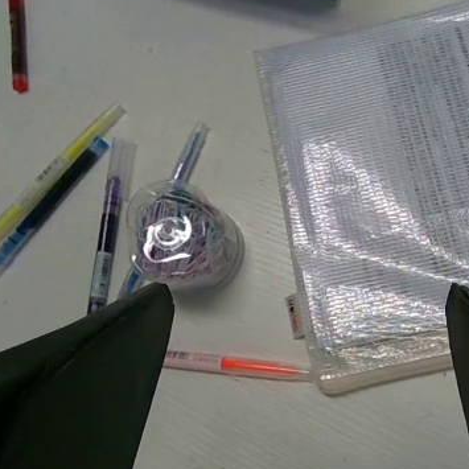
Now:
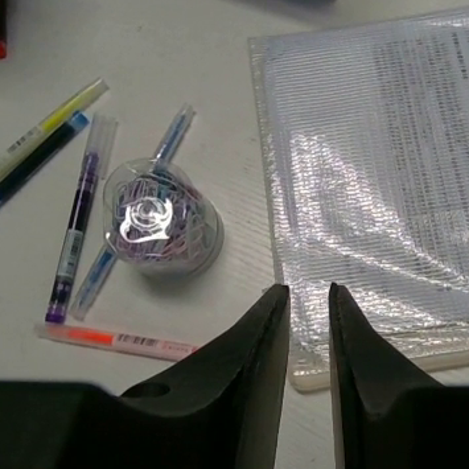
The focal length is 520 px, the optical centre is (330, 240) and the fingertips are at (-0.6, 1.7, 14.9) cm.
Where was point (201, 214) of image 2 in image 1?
[220, 230]
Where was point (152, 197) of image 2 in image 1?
[172, 217]
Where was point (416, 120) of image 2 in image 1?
[425, 120]
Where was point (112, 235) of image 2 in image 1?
[138, 257]
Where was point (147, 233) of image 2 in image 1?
[170, 252]
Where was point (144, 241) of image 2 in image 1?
[168, 260]
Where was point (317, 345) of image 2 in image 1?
[341, 349]
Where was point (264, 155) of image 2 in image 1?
[278, 165]
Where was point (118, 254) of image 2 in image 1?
[144, 274]
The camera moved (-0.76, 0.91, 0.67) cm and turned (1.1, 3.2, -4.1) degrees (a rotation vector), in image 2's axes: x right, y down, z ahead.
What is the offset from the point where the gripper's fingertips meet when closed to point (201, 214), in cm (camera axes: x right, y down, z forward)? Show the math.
Match in image 1: (220, 230)
Lens distortion: small
Corrected for the turn = (220, 230) rotated by (-1.1, -3.2, 4.1) degrees = (190, 231)
Shift in y = 231 - 214 = 17 px
Pixels from centre = 231 - 240 = -9 px
Depth = (focal length * move down - pixels from centre * move ahead) / shift = (520 * 0.91 - (-9) * 0.67) / 17 = (473.2 - (-6.03)) / 17 = 479.23 / 17 = 28.2 cm
Right of the camera = (x - centre x) * depth / focal length = (201 - 330) * 28.2 / 520 = -7.0 cm
Down from the camera = (y - centre y) * depth / focal length = (214 - 240) * 28.2 / 520 = -1.4 cm
From the fingertips = (right, down, depth) - fingertips = (-7.0, -1.4, 28.2) - (-0.6, 1.7, 14.9) = (-6.4, -3.1, 13.3) cm
Between the fingers? no
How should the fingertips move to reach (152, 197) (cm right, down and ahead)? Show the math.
Match in image 1: (172, 217)
Lens distortion: small
Corrected for the turn = (172, 217) rotated by (-1.1, -3.2, 4.1) degrees = (142, 214)
Shift in y = 214 - 197 = 17 px
Pixels from centre = 214 - 240 = -26 px
Depth = (focal length * move down - pixels from centre * move ahead) / shift = (520 * 0.91 - (-26) * 0.67) / 17 = (473.2 - (-17.42)) / 17 = 490.62 / 17 = 28.9 cm
Right of the camera = (x - centre x) * depth / focal length = (152 - 330) * 28.9 / 520 = -9.9 cm
Down from the camera = (y - centre y) * depth / focal length = (197 - 240) * 28.9 / 520 = -2.4 cm
From the fingertips = (right, down, depth) - fingertips = (-9.9, -2.4, 28.9) - (-0.6, 1.7, 14.9) = (-9.3, -4.1, 14.0) cm
Between the fingers? no
